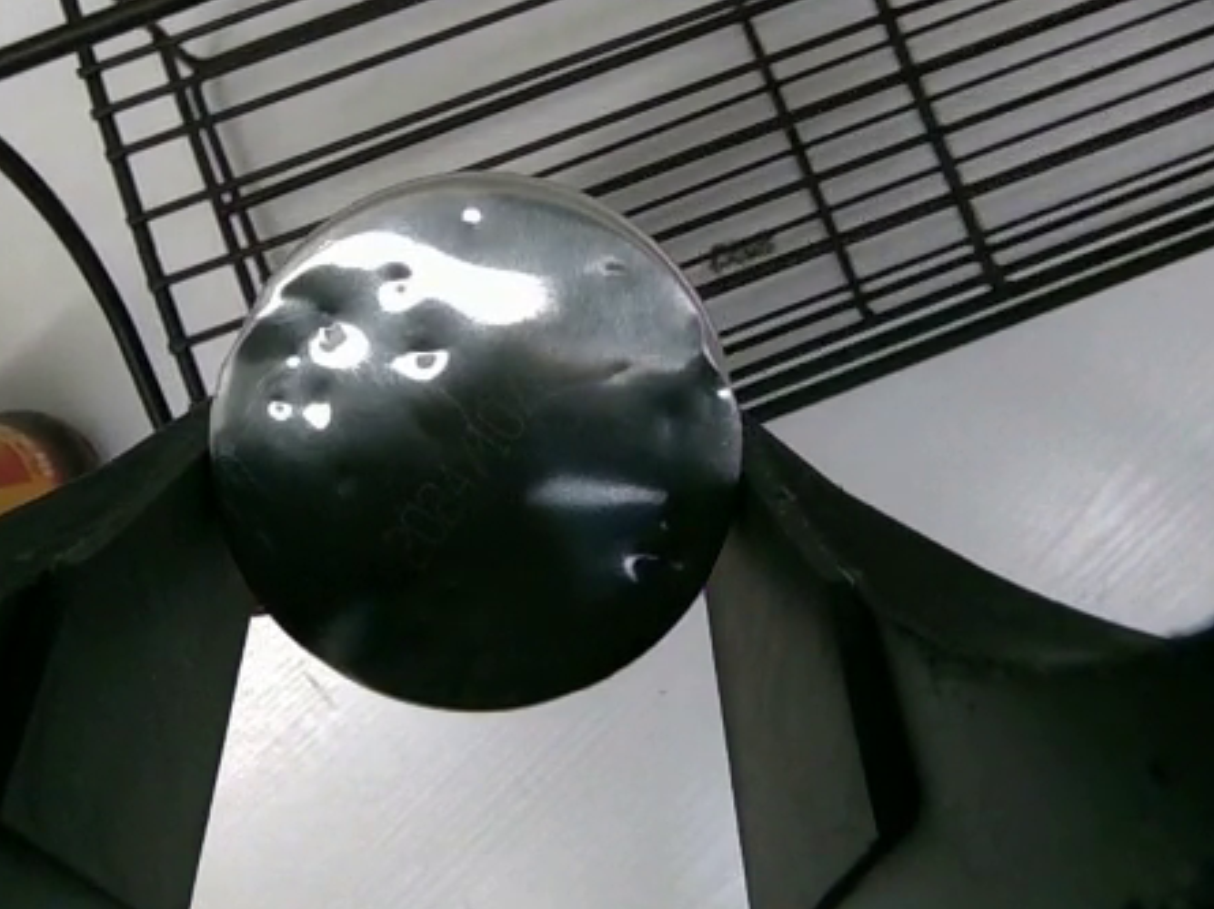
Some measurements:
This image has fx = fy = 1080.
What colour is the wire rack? The wire rack is black.
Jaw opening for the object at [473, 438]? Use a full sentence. From the image, the width of the object at [473, 438] is estimated at 2.2 inches.
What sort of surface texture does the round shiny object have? Glossy, with dents and wrinkles
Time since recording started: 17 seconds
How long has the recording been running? 17 seconds
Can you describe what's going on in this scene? Two dark gripper fingers are holding a round, shiny object with a dented, reflective face. Behind it is a wire rack resting on a pale, smooth surface. Part of a rounded red and yellow-orange item peeks in at the left edge.
